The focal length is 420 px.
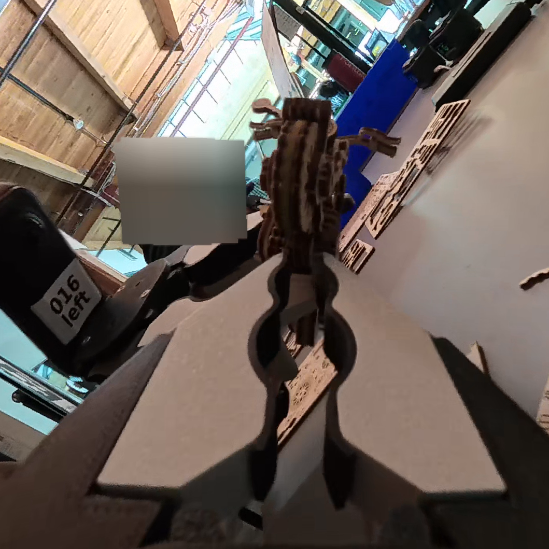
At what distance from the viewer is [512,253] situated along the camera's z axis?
21.1cm

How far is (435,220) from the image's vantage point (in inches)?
13.37

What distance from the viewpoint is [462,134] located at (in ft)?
1.349

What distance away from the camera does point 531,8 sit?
45.4 centimetres

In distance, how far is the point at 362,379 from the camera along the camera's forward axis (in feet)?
0.265

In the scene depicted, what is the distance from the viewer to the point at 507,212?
241 millimetres

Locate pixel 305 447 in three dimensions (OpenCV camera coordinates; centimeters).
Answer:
(2.5, 12.7, 29.5)

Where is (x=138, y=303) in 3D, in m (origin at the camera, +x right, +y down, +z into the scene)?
(-0.069, 0.017, 0.225)

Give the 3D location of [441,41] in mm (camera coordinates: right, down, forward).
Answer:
(273, -370, 667)

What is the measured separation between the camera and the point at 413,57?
2.441ft

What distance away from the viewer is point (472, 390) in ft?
0.252

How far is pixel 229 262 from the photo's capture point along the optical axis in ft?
0.735
